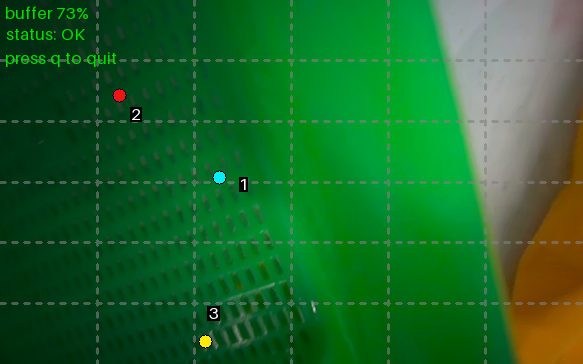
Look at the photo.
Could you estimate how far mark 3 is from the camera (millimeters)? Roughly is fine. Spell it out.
one hundred forty-nine millimetres
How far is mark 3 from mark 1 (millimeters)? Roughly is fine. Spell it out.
seventy-nine millimetres
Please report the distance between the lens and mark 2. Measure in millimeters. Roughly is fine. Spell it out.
one hundred thirty-eight millimetres
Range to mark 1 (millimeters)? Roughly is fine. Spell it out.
one hundred thirty-seven millimetres
